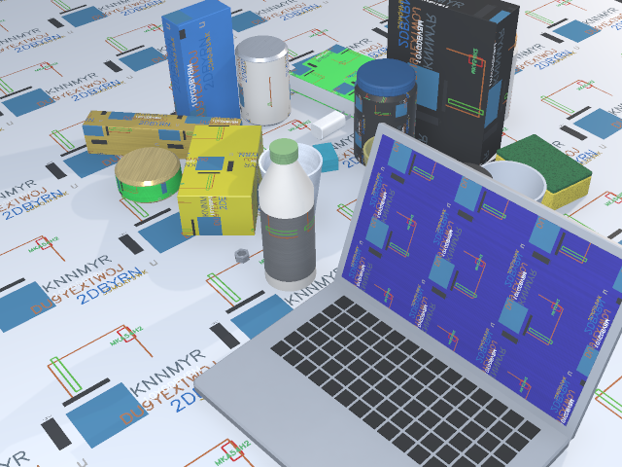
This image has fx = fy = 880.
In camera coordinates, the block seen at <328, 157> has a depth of 117.6 cm.
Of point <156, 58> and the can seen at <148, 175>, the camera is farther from point <156, 58>.
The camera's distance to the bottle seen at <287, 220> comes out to 94.0 cm.
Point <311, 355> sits 91.5 cm from the camera.
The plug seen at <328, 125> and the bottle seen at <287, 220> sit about 33.0 cm from each other.
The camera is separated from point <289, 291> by 100.8 cm.
